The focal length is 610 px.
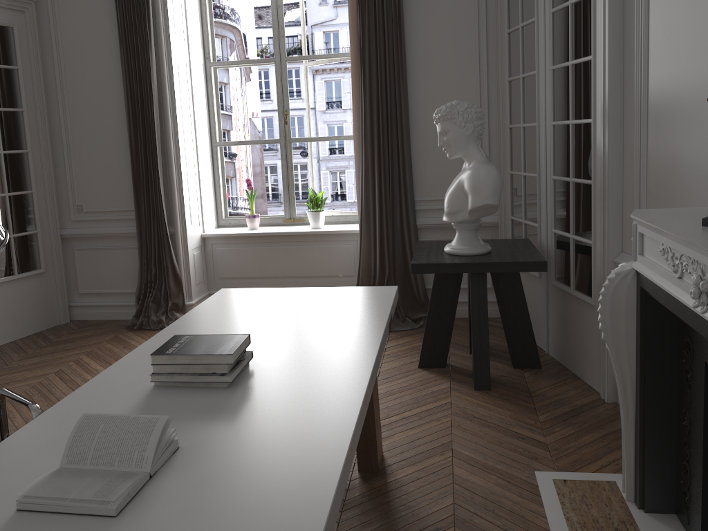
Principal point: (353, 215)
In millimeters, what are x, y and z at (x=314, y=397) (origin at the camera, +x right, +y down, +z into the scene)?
(-111, 516, 1733)

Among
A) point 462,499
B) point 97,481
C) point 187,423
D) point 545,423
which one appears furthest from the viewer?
point 545,423

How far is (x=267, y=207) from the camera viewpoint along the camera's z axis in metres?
8.65

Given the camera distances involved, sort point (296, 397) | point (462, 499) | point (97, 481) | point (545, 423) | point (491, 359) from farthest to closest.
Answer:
point (491, 359) → point (545, 423) → point (462, 499) → point (296, 397) → point (97, 481)

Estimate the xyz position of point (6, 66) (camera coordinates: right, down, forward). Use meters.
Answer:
(-2.74, -1.18, 4.82)

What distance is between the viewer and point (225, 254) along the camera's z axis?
18.2ft

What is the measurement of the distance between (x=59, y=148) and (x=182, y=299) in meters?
1.70

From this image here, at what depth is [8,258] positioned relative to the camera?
486 centimetres

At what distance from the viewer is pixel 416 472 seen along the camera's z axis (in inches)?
106

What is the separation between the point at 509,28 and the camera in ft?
14.2

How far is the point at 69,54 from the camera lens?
5.14 metres

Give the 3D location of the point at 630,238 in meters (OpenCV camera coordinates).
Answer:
(1.40, 0.12, 3.10)

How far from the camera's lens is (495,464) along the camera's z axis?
8.95 ft

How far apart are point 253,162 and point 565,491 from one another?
6.75 metres

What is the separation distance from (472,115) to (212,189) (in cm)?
300

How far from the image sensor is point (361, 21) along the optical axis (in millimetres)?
4679

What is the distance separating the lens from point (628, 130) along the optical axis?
306 cm

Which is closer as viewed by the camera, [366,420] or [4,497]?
[4,497]

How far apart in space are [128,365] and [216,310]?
2.19 feet

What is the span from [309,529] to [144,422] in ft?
1.67

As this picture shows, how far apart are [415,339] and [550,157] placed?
1619 millimetres

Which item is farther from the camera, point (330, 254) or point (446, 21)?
point (330, 254)

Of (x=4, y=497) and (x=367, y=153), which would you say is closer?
(x=4, y=497)
